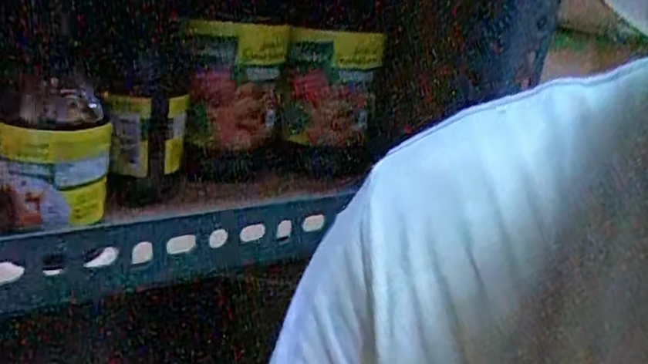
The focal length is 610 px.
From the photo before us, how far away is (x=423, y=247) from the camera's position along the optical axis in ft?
0.626

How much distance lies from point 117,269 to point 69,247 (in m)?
0.027

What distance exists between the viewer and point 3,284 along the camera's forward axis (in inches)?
10.01

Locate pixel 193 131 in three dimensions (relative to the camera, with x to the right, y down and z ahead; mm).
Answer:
(-76, -30, 359)

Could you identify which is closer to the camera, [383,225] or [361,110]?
[383,225]

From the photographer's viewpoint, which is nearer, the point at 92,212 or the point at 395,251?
the point at 395,251

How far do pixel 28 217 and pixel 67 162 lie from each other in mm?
32

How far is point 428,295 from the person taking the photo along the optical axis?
184 millimetres

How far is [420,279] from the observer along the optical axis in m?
0.187

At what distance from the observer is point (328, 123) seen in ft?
1.397

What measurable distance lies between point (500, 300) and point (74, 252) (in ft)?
0.597

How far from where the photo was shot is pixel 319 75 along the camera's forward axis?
1.328ft

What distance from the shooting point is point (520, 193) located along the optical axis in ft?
0.603

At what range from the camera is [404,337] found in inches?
7.27

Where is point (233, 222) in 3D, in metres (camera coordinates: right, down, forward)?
(-0.045, 0.020, 0.304)

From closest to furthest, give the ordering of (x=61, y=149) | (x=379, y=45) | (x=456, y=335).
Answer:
1. (x=456, y=335)
2. (x=61, y=149)
3. (x=379, y=45)

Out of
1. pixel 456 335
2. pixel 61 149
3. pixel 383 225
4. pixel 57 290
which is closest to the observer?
pixel 456 335

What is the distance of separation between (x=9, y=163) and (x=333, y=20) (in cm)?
22.2

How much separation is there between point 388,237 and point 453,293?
29 millimetres

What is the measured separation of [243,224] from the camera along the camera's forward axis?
307 millimetres

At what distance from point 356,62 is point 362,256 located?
0.236 m

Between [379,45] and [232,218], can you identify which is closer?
[232,218]

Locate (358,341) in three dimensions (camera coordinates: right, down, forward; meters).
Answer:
(0.011, 0.053, 0.204)
